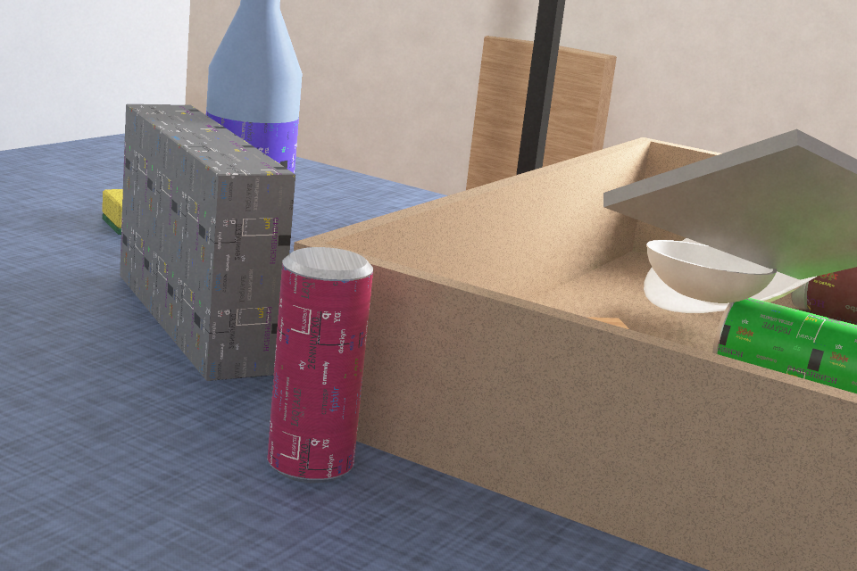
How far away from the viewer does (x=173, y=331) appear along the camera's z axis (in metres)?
0.95

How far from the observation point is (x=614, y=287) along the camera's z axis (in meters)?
1.20

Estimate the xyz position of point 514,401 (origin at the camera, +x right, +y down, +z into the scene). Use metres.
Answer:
(0.051, 0.069, 0.755)

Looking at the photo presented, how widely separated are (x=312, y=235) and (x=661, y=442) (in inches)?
24.62

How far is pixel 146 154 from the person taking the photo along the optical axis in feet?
3.25

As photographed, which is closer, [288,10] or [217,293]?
[217,293]

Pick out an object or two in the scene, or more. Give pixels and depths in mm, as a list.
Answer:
- box [205, 236]: 873 mm
- can [319, 363]: 732 mm

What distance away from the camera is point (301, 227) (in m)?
1.29

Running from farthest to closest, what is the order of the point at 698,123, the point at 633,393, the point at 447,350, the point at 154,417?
1. the point at 698,123
2. the point at 154,417
3. the point at 447,350
4. the point at 633,393

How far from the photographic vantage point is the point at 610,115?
396.4 centimetres

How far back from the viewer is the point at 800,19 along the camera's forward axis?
12.529ft

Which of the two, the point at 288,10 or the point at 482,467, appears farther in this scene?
the point at 288,10

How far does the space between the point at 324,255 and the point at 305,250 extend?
0.53 inches

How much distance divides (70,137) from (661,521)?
104.8 cm

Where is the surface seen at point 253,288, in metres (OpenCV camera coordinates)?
(-0.121, 0.002, 0.882)

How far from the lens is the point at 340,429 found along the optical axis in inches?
29.59

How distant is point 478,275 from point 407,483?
0.954 ft

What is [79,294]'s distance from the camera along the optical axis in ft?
3.38
